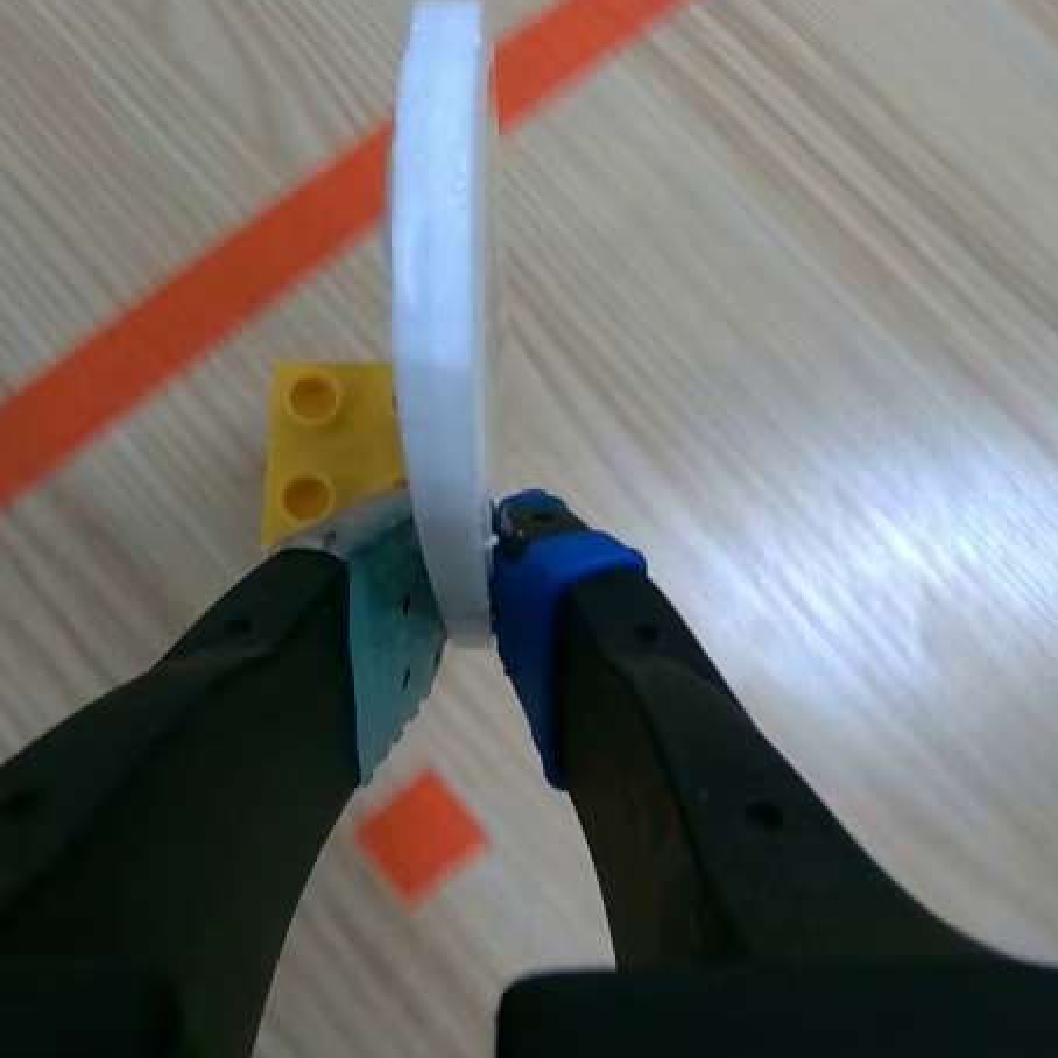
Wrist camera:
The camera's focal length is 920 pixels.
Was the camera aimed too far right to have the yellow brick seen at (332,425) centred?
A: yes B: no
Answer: A
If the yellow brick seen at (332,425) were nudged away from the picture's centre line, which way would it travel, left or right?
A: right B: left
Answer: B
